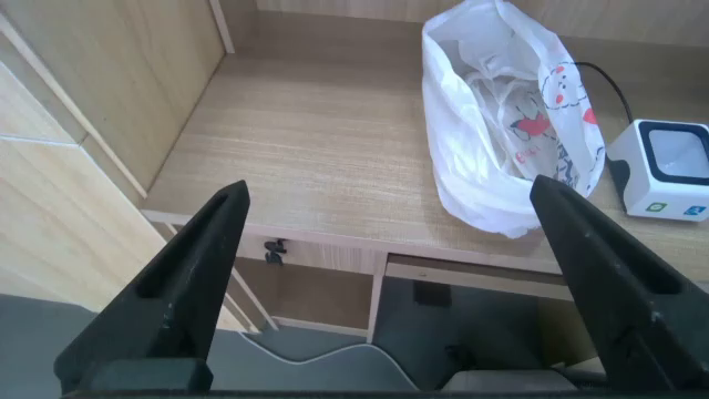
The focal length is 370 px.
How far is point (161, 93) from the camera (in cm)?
46.4
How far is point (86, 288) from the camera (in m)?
0.824
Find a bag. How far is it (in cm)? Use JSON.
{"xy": [486, 190], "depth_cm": 37.5}
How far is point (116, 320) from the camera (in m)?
0.077
